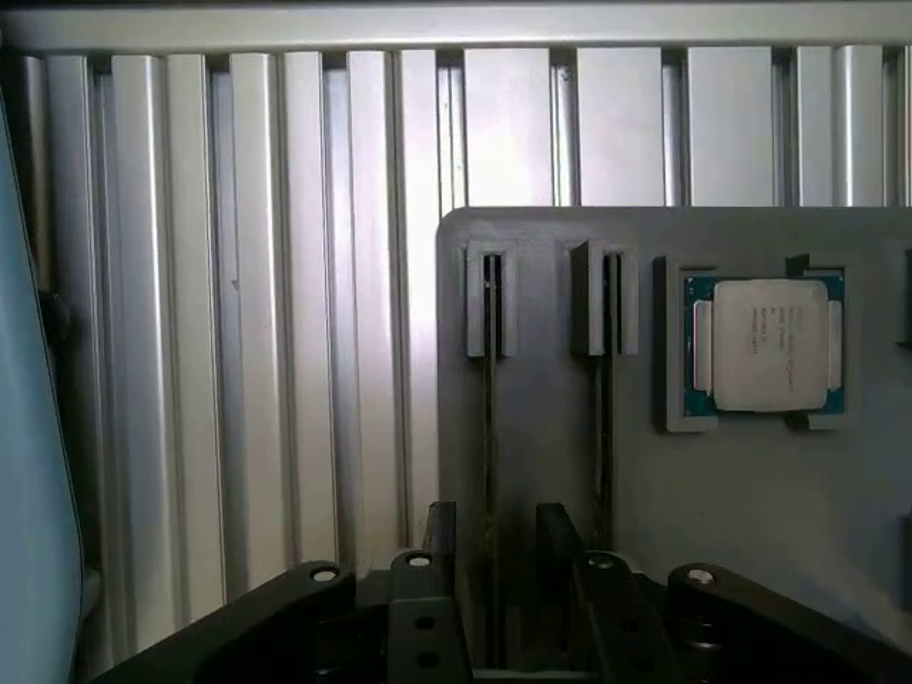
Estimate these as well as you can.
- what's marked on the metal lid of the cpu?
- It has several short lines of small printed text.
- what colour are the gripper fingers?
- black
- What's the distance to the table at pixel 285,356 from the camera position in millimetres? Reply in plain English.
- The table at pixel 285,356 lies at roughly 193 millimetres from the camera.
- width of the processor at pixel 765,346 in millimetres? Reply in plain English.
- For the processor at pixel 765,346, the width is 51 millimetres.
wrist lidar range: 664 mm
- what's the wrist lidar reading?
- 664 mm
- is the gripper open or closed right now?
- open
